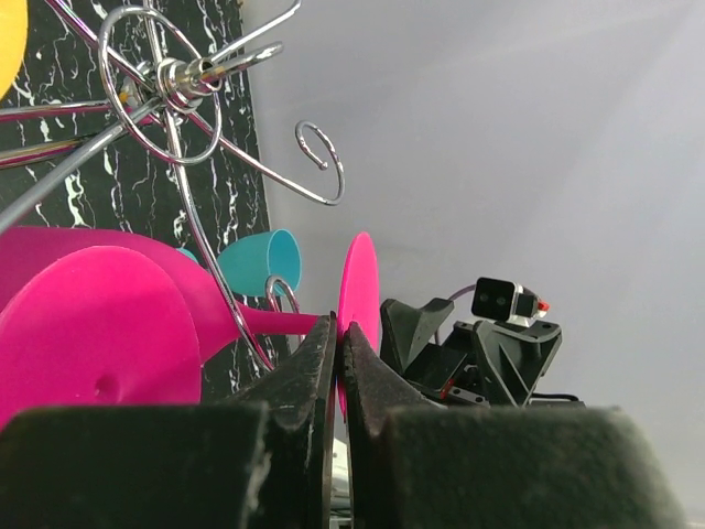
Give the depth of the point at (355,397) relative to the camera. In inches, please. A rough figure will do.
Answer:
3 inches
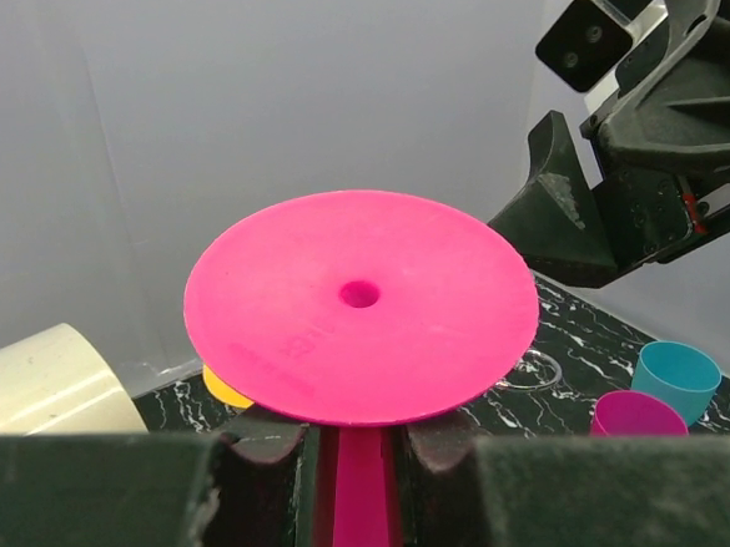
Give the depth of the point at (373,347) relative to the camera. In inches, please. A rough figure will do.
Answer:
4 inches
